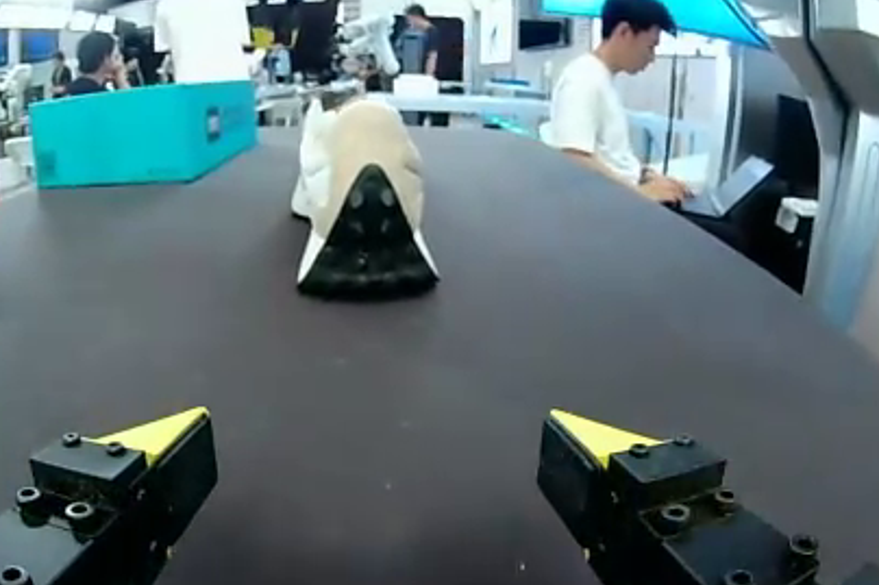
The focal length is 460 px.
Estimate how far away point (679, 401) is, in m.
0.189
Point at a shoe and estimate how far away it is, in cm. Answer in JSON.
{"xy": [368, 253], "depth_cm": 28.0}
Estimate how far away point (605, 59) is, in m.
1.222
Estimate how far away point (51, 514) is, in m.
0.054
